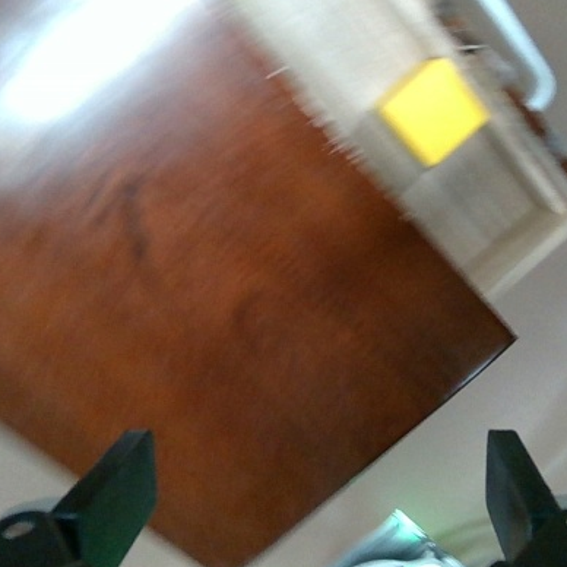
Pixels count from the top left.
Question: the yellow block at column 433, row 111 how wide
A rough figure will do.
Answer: ~5 centimetres.

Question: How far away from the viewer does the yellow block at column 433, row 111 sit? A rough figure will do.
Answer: ~35 centimetres.

